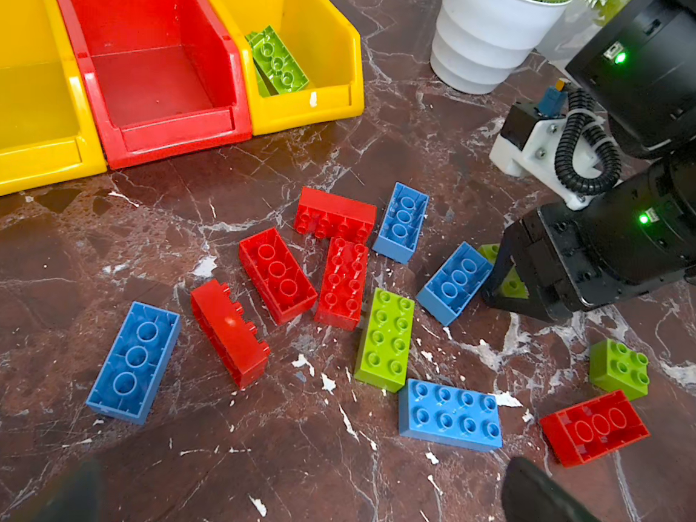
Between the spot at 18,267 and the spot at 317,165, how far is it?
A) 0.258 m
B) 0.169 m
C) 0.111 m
A
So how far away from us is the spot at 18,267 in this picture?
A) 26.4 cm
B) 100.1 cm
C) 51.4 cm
A
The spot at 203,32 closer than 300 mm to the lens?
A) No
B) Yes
A
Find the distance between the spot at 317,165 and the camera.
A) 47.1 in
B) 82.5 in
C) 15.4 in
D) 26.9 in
C
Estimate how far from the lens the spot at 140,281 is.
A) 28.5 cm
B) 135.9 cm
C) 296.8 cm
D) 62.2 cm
A
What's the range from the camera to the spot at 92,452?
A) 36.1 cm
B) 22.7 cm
B
